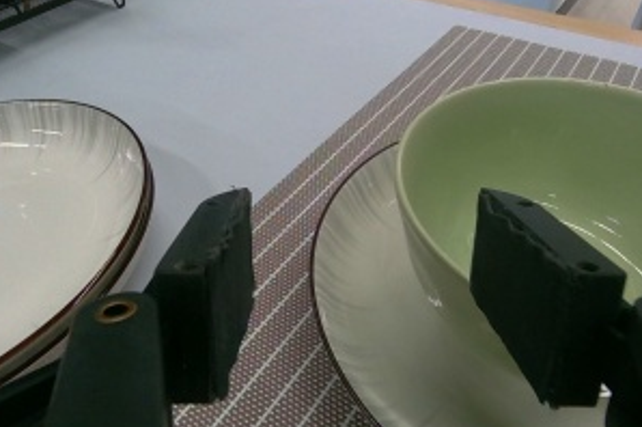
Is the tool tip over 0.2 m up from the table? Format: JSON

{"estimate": false}

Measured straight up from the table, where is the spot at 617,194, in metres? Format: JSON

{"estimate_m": 0.038}

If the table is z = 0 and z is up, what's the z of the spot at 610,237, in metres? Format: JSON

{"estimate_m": 0.023}

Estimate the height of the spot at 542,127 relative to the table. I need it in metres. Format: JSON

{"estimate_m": 0.057}

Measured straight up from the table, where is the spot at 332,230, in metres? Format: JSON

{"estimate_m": 0.029}

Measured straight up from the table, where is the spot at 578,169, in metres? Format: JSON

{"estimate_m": 0.042}

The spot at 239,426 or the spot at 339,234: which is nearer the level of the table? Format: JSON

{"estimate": "spot at 239,426"}

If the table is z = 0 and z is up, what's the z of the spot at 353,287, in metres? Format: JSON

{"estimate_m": 0.017}

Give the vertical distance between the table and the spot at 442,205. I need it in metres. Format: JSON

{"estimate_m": 0.038}

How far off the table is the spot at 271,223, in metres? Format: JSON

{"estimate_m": 0.000}

